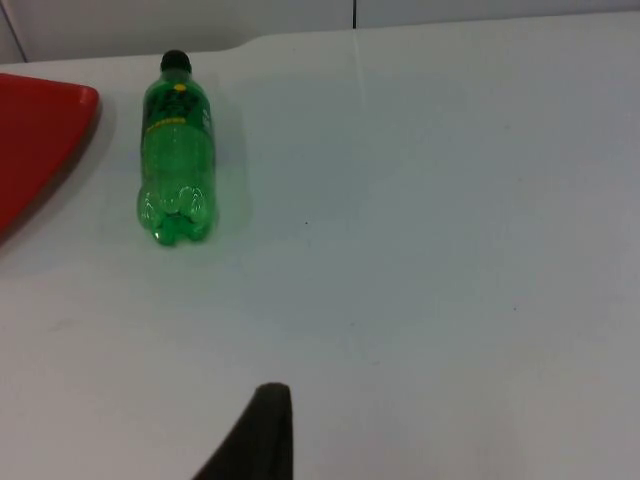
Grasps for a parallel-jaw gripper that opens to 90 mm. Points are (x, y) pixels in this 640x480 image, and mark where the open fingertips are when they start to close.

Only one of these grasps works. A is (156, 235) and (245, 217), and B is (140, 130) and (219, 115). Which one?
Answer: B

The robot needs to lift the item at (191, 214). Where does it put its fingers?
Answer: [[135, 136], [224, 127]]

